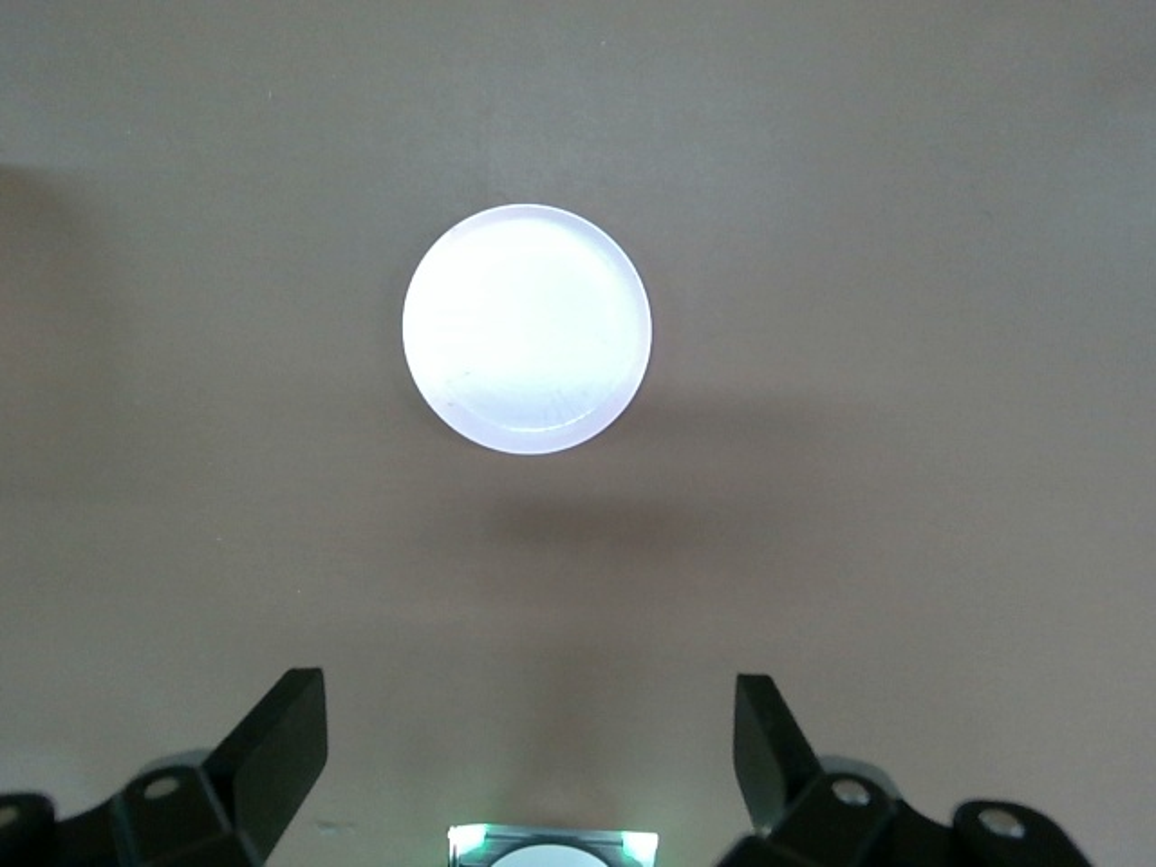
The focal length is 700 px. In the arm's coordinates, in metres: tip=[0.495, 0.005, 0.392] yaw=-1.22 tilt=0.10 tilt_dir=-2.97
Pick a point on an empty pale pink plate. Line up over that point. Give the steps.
Empty pale pink plate: pixel (526, 329)
Where the gripper would land: (572, 406)
Gap right in the image ≈ -0.034 m
Gap up in the image ≈ 0.059 m
Image right, in the arm's axes = (cos(yaw), sin(yaw)) = (cos(-1.22), sin(-1.22)) = (0.344, -0.939)
Image up, in the arm's axes = (-sin(yaw), cos(yaw)) = (0.939, 0.344)
Move = gap right × image right + gap up × image up = -0.034 × (0.344, -0.939) + 0.059 × (0.939, 0.344) = (0.044, 0.052) m
Goal = tip + move = (0.495, 0.005) + (0.044, 0.052) = (0.539, 0.057) m
Distance to move = √(0.044² + 0.052²) = 0.068 m
Lined up before the move (within 0.02 m)? 0.068 ≥ 0.02, so no
